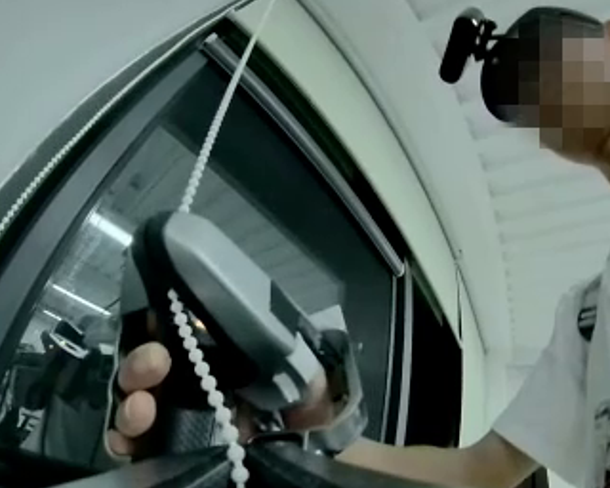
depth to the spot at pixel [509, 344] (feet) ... 9.2
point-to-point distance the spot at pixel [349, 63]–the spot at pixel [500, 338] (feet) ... 9.4
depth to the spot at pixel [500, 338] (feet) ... 8.6
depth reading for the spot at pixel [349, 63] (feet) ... 3.4
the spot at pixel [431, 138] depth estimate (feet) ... 4.2
